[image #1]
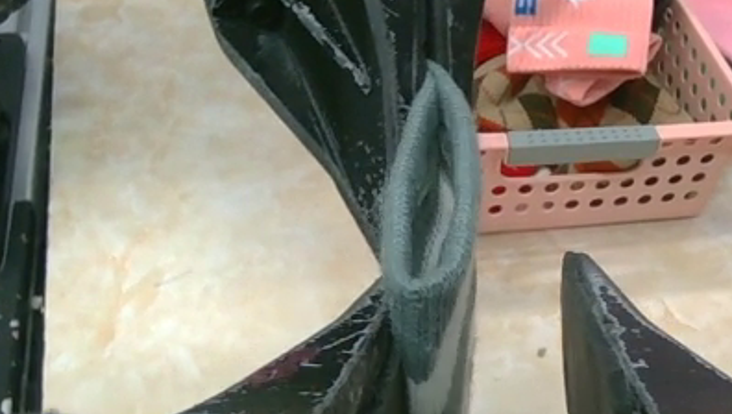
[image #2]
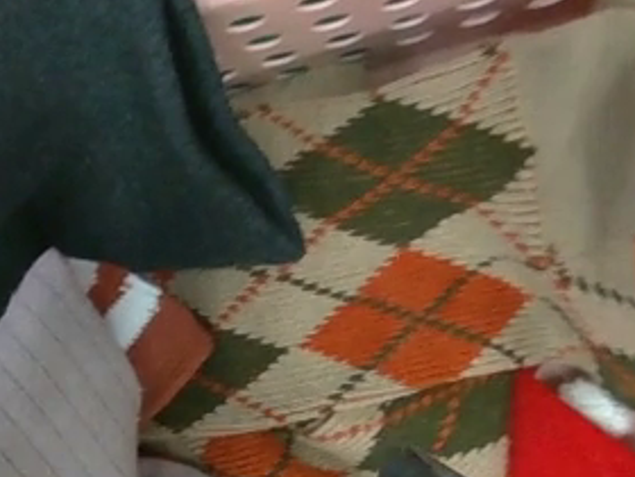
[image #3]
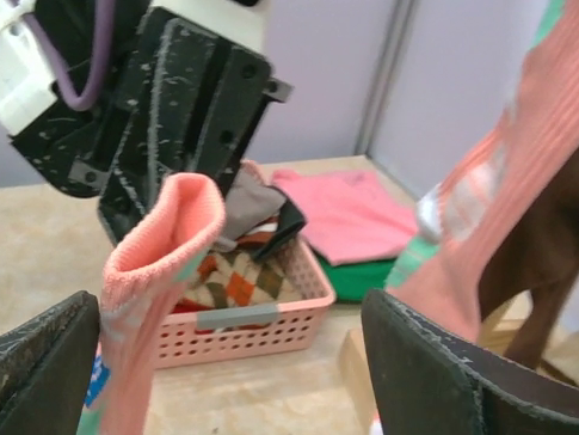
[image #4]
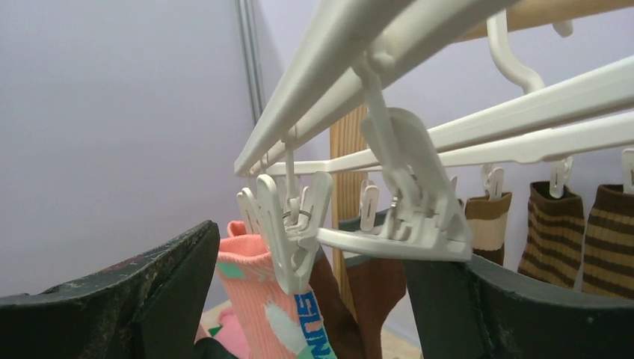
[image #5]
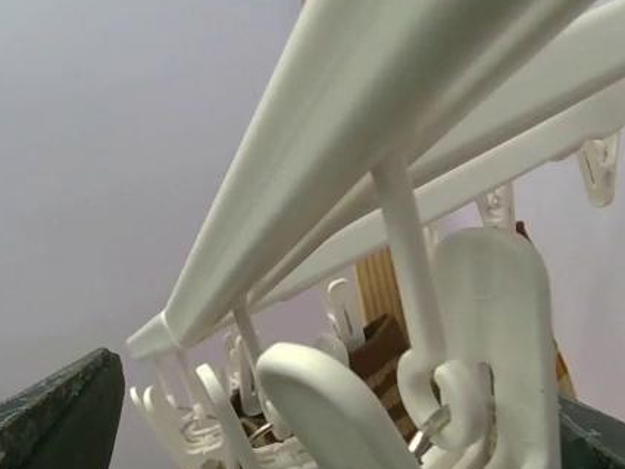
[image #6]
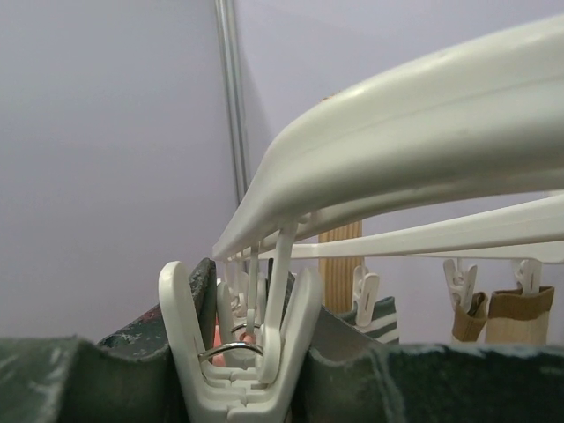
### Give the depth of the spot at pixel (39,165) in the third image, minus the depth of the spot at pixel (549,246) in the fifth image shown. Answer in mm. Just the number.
-316

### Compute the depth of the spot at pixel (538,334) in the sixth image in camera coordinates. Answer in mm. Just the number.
370

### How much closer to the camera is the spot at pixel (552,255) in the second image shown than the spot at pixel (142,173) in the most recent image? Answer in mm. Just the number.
567

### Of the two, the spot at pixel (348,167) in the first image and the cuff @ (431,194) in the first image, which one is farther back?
spot at pixel (348,167) in the first image

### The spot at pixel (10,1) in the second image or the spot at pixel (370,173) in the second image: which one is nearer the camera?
spot at pixel (10,1) in the second image

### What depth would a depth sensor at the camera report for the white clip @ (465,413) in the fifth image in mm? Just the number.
65

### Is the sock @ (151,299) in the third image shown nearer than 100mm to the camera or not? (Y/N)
N

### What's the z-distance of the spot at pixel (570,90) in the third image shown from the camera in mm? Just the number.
233

